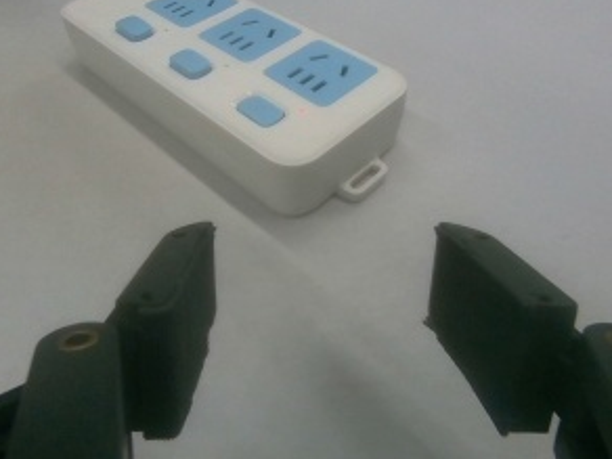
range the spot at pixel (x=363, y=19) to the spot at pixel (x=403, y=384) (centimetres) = 20.7
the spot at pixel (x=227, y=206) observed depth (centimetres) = 17.6
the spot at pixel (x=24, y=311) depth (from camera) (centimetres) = 14.8
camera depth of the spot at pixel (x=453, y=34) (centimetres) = 25.2
